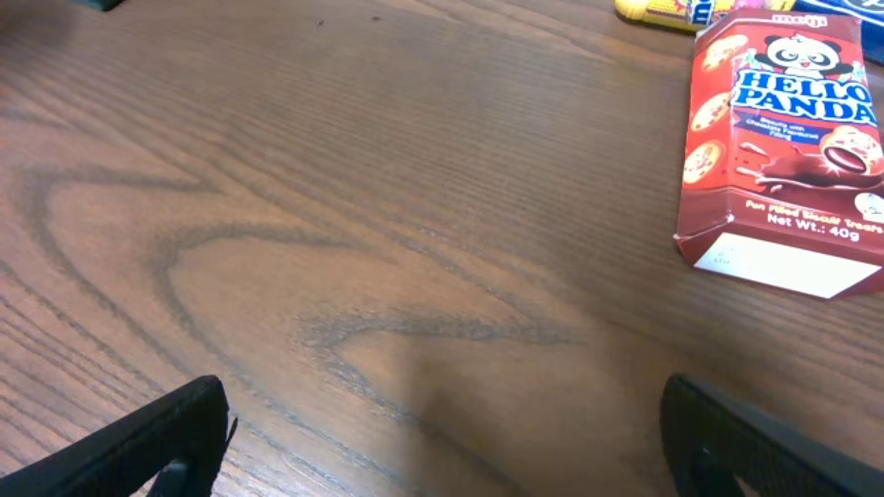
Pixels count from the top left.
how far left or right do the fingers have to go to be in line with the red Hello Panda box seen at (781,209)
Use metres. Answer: I'd say 0.131 m right.
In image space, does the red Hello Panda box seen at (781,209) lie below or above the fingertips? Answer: In the shot, the red Hello Panda box seen at (781,209) is above the fingertips.
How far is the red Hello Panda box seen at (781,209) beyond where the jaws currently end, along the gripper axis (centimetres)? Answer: Approx. 9.0 cm.
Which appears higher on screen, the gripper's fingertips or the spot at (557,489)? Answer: In the picture, the gripper's fingertips appear higher than the spot at (557,489).
